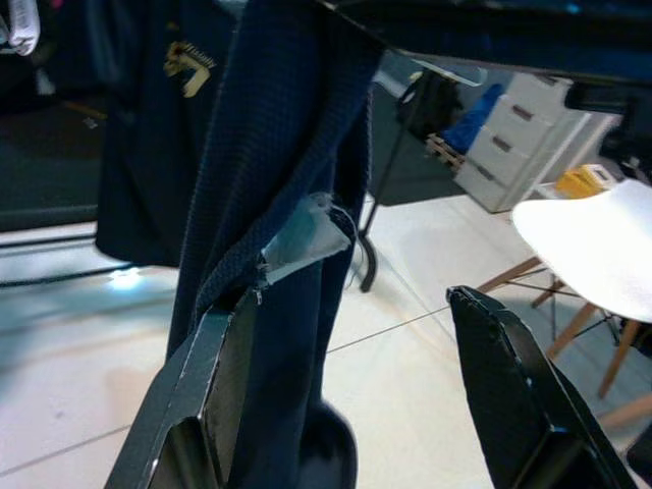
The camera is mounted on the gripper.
Q: is the spot at pixel (192,349) further away than 4.2 cm from cam
[A] Yes
[B] No
A: [A]
Q: is the spot at pixel (538,396) further away than 20 cm from cam
[A] Yes
[B] No
A: [B]
Q: is the spot at pixel (500,368) further away than 6 cm from cam
[A] Yes
[B] No
A: [A]
Q: is the spot at pixel (612,307) further away than 60 cm from cam
[A] Yes
[B] No
A: [A]
